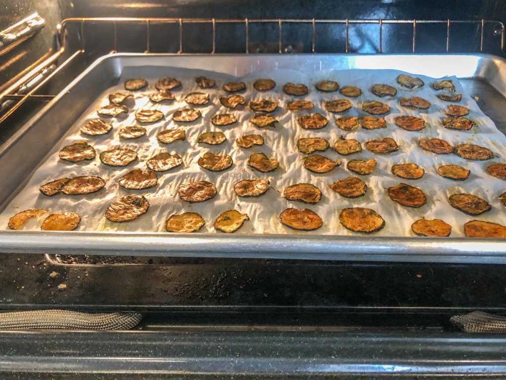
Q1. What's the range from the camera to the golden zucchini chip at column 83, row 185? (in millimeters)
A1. 471

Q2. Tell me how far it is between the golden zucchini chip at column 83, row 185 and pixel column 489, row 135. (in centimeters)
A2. 41.0

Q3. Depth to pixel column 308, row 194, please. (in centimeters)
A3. 46.2

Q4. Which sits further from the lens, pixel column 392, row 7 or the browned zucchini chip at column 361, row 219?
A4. pixel column 392, row 7

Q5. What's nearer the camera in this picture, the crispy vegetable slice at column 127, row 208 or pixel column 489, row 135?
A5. crispy vegetable slice at column 127, row 208

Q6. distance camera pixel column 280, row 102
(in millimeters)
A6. 591

